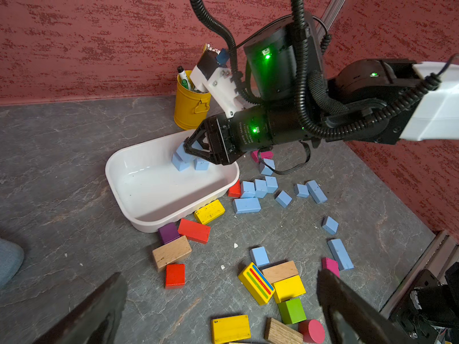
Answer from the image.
A tray lid slides in from the camera's right side. Which is hidden last: the blue block seen at (x=337, y=248) or the red block seen at (x=196, y=231)? Format: JSON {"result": "the red block"}
Swiping on a touchscreen showing this image from the blue block seen at (x=337, y=248) straight over to the wooden block seen at (x=173, y=252), would the swipe go right or left? Format: JSON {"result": "left"}
